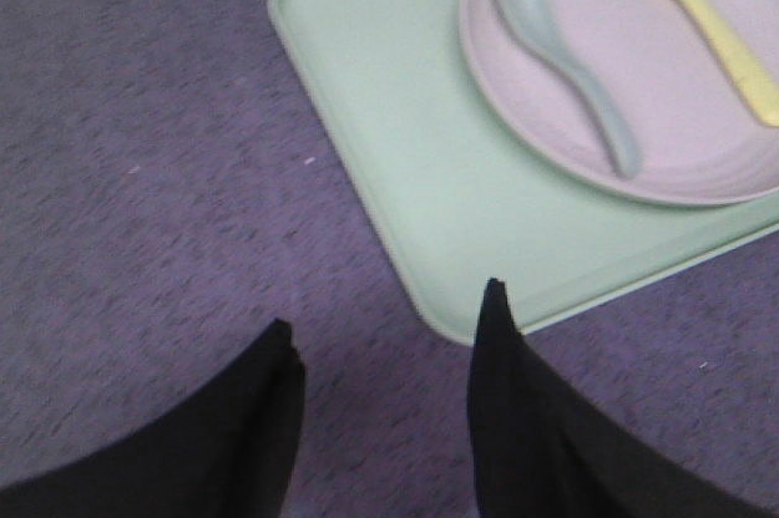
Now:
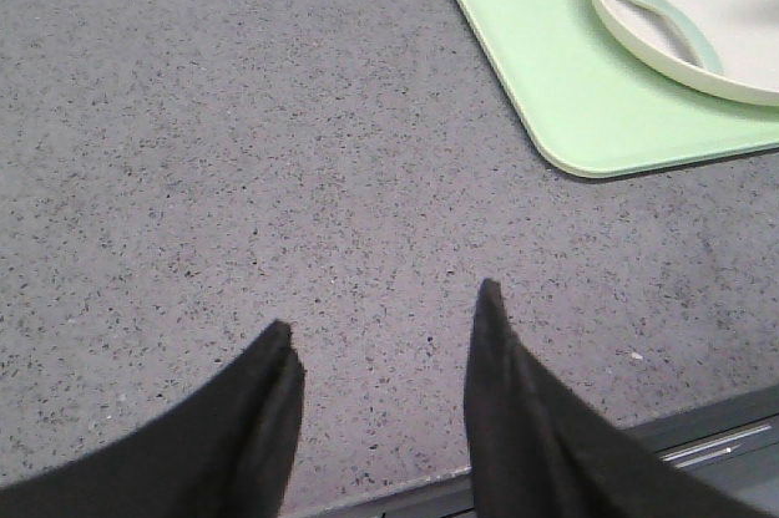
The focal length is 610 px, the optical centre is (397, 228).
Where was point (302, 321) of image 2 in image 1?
out of view
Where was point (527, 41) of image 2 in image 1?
[400, 127]
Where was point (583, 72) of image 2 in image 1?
[471, 166]
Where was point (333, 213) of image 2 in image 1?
hidden
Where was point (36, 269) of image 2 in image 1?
out of view
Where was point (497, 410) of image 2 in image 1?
on the gripper
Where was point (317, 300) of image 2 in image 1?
out of view
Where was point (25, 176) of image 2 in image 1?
out of view
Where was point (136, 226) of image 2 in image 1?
out of view
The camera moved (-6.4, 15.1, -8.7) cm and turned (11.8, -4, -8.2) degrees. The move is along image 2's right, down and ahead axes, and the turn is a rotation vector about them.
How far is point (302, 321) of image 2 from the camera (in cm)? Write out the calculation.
Same point in image 1: out of view, so can't triangulate
Depth by eye ≈ 30.2 cm
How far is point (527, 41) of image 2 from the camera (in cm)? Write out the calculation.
Same point in image 1: (400, 127)
Lens distortion: small
Without the rotation = (400, 127) rotated by (-11.8, 4, 8.2) degrees = (448, 258)
Shift in y = 258 - 41 = 217 px
Pixels from centre = 258 - 228 = 30 px
Depth = (focal length * move down - pixels from centre * move ahead) / shift = (610 * 15.1 - 30 * (-8.7)) / 217 = (9211 - (-261)) / 217 = 9472 / 217 = 43.6 cm
